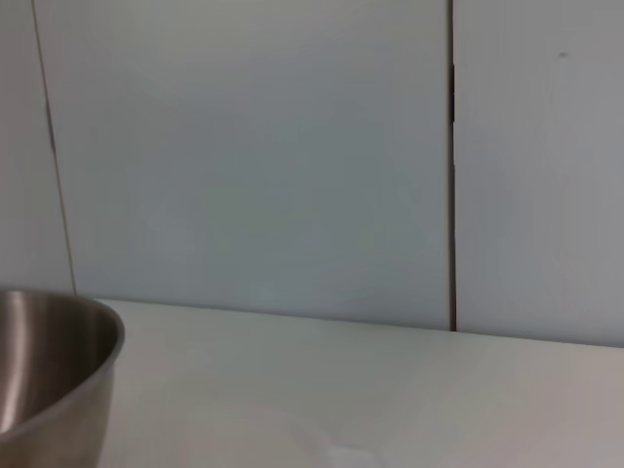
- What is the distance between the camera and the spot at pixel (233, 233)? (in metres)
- 0.559 metres
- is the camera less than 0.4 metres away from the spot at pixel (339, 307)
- no
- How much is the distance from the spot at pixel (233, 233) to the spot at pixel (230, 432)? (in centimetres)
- 22.3 centimetres
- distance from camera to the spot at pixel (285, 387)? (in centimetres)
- 43.2 centimetres
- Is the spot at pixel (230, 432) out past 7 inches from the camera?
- yes
